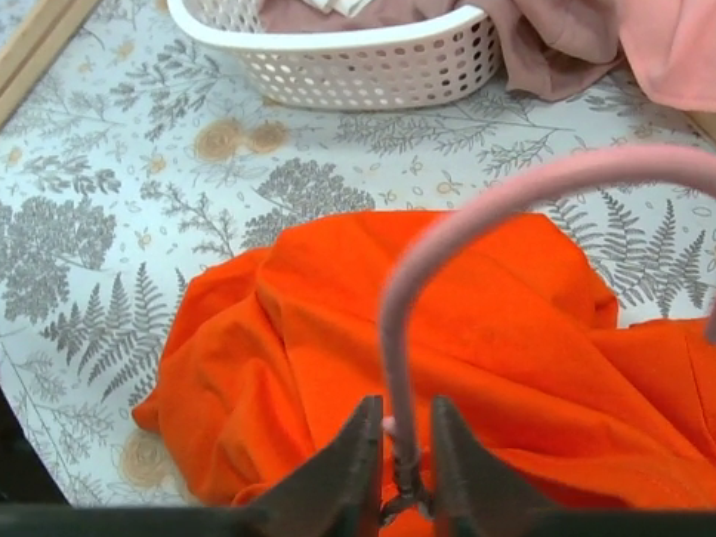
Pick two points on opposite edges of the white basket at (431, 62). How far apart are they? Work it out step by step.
Physical span ≈ 20.3 cm
Opposite edges: (179, 27), (495, 72)
Span in the image = √((495 − 179)² + (72 − 27)²) = 319 px
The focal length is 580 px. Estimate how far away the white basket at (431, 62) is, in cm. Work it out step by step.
Depth = focal length × physical span / span in the image = 580 × 20.3 / 319 = 36.9 cm
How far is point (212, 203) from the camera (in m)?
0.420
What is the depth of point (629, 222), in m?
0.346
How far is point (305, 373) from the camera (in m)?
0.299
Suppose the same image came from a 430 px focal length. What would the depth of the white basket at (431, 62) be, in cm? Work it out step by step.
Depth = focal length × physical span / span in the image = 430 × 20.3 / 319 = 27.4 cm
